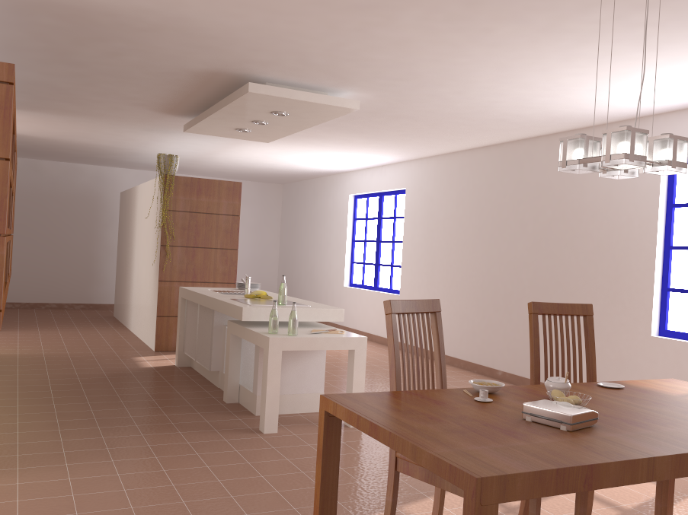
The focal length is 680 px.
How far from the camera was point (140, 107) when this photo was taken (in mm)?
6401

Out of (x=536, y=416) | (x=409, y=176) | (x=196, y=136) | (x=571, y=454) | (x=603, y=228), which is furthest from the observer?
(x=409, y=176)

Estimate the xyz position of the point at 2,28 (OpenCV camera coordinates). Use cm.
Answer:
(-210, -141, 418)

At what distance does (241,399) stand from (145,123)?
11.4ft

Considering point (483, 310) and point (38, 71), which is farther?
point (483, 310)

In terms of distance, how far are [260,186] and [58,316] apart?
14.4 ft

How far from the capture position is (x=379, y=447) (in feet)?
14.2

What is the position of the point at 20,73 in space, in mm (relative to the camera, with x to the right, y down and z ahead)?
(-2529, -1444, 5317)

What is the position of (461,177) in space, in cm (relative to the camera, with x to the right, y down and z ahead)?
(136, -93, 784)

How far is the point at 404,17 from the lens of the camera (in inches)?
140

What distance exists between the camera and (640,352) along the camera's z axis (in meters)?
5.47

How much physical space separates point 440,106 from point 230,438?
123 inches

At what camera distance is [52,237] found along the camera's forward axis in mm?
11465

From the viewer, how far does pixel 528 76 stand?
14.9 ft

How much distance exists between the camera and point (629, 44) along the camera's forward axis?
12.4 ft

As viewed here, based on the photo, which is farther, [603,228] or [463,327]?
[463,327]

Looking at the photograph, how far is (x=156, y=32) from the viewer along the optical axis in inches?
160

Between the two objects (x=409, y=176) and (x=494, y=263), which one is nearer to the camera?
(x=494, y=263)

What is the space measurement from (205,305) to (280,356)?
1.57 metres

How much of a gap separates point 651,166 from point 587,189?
394 cm

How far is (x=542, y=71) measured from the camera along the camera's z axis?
14.4 ft

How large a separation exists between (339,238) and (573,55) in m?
6.94

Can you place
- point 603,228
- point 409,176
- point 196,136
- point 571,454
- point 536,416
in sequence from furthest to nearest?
1. point 409,176
2. point 196,136
3. point 603,228
4. point 536,416
5. point 571,454
